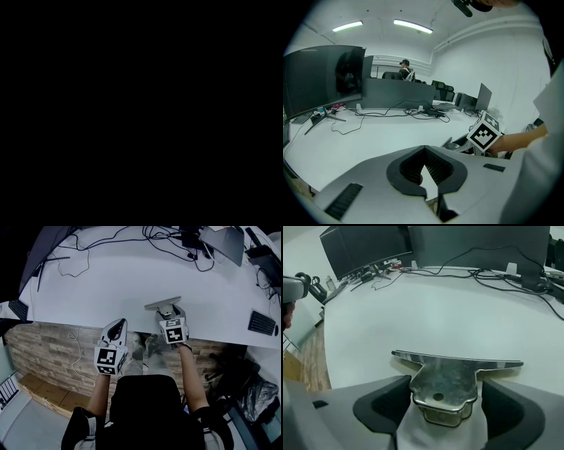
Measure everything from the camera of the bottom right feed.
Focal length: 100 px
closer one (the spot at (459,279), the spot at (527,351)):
spot at (527,351)
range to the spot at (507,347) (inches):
4.9
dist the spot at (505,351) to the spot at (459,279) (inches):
12.5
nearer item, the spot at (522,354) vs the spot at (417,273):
spot at (522,354)
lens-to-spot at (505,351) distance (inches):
4.9
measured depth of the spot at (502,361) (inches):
3.9
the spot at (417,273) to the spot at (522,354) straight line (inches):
21.3
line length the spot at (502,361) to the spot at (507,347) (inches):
1.7
